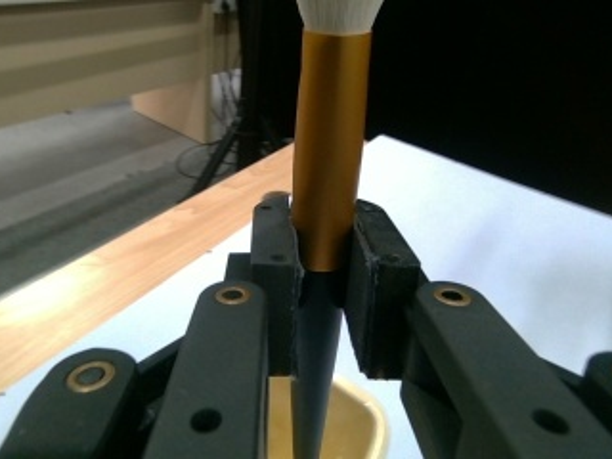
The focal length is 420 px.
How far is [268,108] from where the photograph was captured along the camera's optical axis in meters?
1.60

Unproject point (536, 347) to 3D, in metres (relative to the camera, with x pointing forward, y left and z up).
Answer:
(0.371, -0.197, -0.101)

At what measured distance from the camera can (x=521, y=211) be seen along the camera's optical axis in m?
0.55

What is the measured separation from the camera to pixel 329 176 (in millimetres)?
89

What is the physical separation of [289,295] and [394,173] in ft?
1.72

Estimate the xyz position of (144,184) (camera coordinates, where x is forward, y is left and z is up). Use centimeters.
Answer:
(167.9, 67.3, 18.7)

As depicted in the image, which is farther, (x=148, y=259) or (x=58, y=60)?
(x=58, y=60)

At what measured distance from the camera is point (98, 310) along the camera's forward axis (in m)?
0.35

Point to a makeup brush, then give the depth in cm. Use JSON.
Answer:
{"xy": [329, 144], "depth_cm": 8.7}

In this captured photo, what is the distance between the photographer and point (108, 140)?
1.93 m

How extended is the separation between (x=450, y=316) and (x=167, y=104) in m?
2.22

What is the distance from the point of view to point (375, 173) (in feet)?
1.89

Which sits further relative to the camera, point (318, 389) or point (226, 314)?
point (318, 389)

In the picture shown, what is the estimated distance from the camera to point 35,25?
1.20m

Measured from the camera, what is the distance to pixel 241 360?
5.8 centimetres

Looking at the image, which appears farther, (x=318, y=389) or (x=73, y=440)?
(x=318, y=389)

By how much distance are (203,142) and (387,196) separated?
1.65 m

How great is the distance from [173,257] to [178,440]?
15.46 inches
